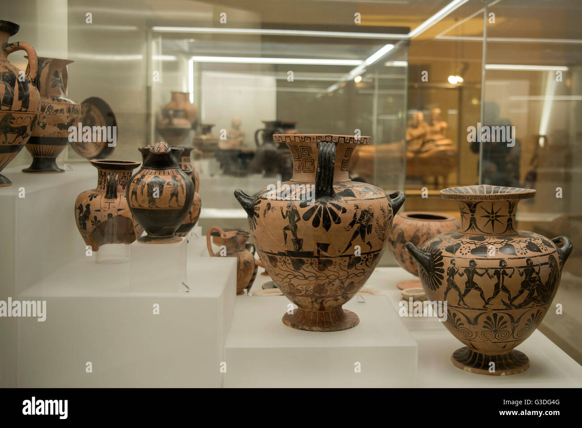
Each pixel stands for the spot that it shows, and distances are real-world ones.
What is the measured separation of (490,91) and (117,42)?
8.54 feet

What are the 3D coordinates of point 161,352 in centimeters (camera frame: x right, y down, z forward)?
(-47, 50, 193)

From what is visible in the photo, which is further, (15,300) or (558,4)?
(558,4)

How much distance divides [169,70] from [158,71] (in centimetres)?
8

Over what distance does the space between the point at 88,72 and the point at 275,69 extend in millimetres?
1314

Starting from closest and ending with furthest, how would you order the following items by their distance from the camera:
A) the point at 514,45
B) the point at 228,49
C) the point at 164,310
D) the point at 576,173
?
1. the point at 164,310
2. the point at 576,173
3. the point at 514,45
4. the point at 228,49

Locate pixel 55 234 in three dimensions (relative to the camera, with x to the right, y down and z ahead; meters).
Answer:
(-1.02, 0.09, 2.32)

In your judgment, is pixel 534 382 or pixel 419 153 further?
pixel 419 153

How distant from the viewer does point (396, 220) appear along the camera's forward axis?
9.75 feet

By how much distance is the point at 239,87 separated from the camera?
13.0ft

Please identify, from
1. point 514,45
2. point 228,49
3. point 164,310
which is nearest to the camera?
point 164,310

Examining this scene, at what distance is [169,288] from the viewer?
198 centimetres

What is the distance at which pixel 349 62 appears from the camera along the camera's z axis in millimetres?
3986

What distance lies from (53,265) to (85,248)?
0.44 m

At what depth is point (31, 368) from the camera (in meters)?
1.93

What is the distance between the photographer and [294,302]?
2.10 m

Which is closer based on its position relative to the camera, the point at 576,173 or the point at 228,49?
the point at 576,173

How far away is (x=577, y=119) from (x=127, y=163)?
212cm

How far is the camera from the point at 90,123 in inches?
134

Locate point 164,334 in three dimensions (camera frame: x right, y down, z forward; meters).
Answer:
(-0.46, 0.43, 1.93)

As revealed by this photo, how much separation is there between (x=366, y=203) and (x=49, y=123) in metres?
1.63

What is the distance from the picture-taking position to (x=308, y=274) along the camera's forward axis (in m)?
1.92

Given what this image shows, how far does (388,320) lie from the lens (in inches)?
86.4
